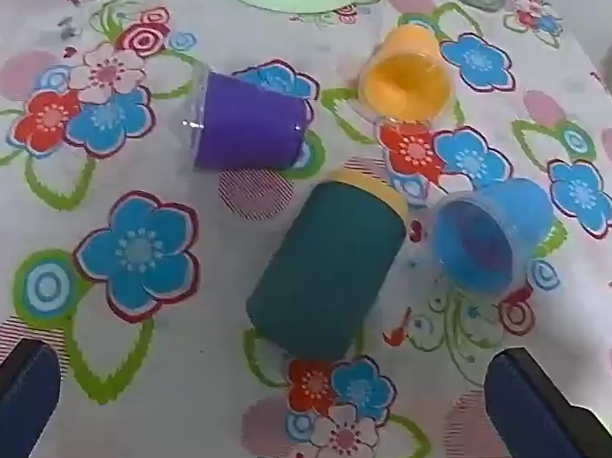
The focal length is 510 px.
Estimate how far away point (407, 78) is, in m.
0.415
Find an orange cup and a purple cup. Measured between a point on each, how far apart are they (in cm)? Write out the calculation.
Orange cup: pixel (405, 83), depth ~ 42.2 cm
Purple cup: pixel (238, 124), depth ~ 33.6 cm
Gap across the image ~ 14.6 cm
Depth gap = 42.2 - 33.6 = 8.6 cm
Total distance = sqrt(gap across the image**2 + depth gap**2) = sqrt(14.6**2 + 8.6**2) = 16.9 cm
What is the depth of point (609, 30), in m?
0.750
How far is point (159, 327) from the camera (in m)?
0.310
